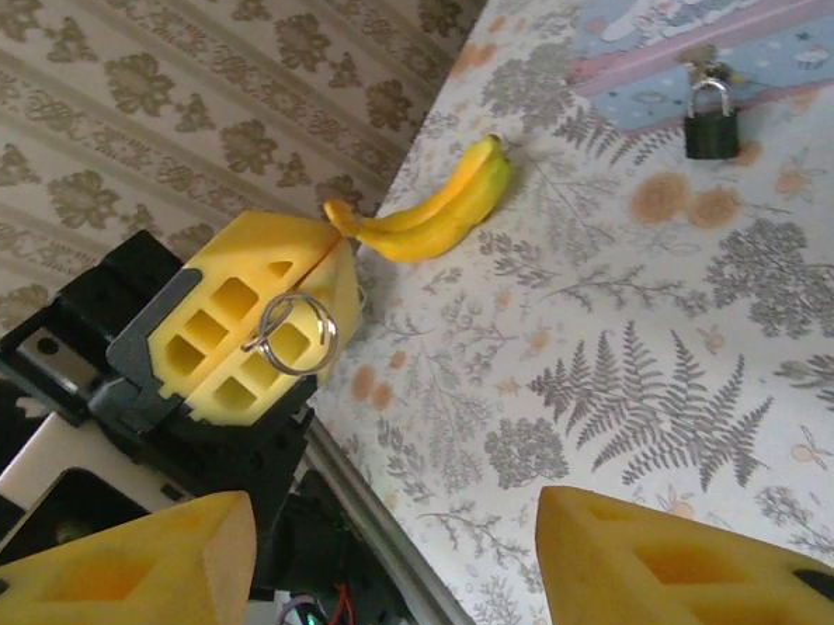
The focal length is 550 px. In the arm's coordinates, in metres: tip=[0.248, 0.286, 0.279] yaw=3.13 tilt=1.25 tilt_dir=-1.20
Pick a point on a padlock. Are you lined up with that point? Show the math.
Padlock: pixel (711, 124)
Spot straight below the gripper: right of the image
Gap right in the image ≈ 0.053 m (as if seen from straight overhead; perspective puts the point's pixel left of the landing spot)
Gap up in the image ≈ 0.269 m
Image right, in the arm's axes = (cos(yaw), sin(yaw)) = (cos(3.13), sin(3.13)) = (-1.000, 0.012)
Image up, in the arm's axes = (-sin(yaw), cos(yaw)) = (-0.012, -1.000)
Move = gap right × image right + gap up × image up = 0.053 × (-1.000, 0.012) + 0.269 × (-0.012, -1.000) = (-0.056, -0.268) m
Target = tip + move = (0.248, 0.286) + (-0.056, -0.268) = (0.192, 0.018) m
Length of the move = √((-0.056)² + (-0.268)²) = 0.274 m
Lined up (within 0.02 m)? 0.274 ≥ 0.02, so no
